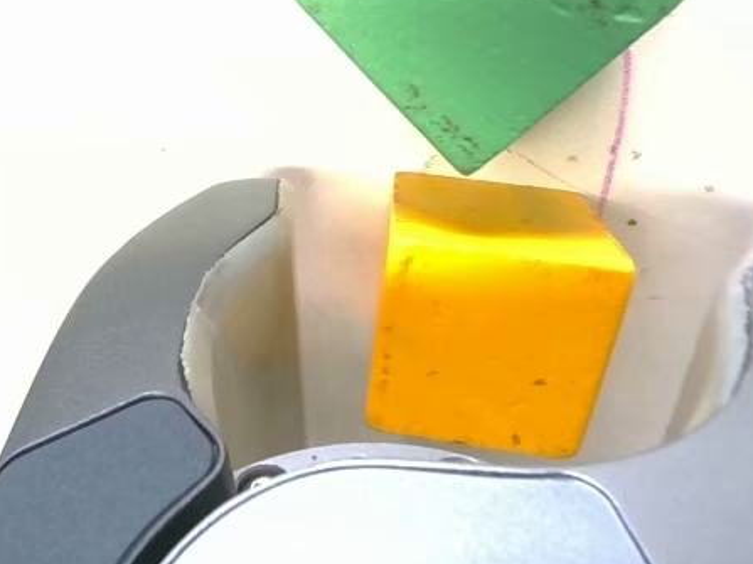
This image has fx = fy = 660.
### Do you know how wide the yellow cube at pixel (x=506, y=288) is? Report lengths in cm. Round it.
4 centimeters

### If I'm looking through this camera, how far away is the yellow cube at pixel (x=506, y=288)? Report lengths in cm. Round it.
11 centimeters

